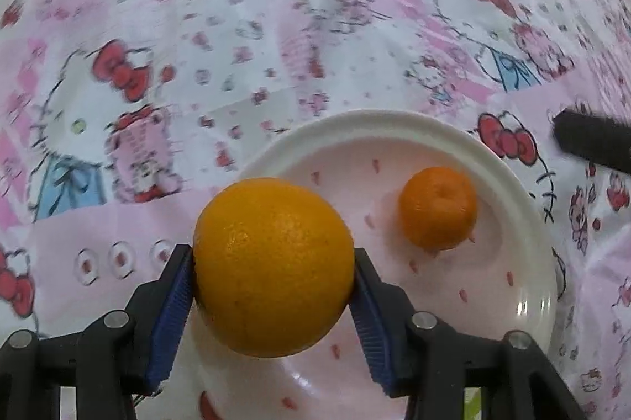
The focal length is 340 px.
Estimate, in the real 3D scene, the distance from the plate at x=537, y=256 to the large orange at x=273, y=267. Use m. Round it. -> approx. 0.16 m
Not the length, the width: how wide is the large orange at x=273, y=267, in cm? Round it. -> approx. 5 cm
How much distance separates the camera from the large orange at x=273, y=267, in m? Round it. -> approx. 0.09 m
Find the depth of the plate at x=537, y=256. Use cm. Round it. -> approx. 14 cm
